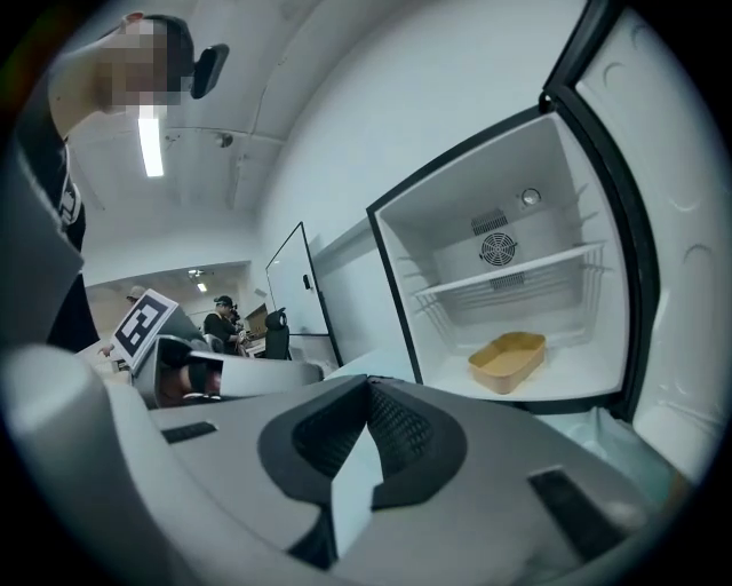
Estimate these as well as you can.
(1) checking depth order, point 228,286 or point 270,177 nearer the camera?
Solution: point 270,177
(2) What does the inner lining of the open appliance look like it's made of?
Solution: It looks like it's made of smooth white plastic.
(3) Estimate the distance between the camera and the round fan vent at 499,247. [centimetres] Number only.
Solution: 35.2
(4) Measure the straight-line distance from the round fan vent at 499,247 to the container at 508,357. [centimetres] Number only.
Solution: 26.1
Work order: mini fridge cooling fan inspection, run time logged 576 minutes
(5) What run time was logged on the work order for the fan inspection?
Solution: The logged run time was 576 minutes.
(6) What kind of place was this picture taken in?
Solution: An indoor workspace with white walls
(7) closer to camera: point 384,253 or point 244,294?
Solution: point 384,253
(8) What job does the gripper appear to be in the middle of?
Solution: Putting something in or taking something out of a small fridge
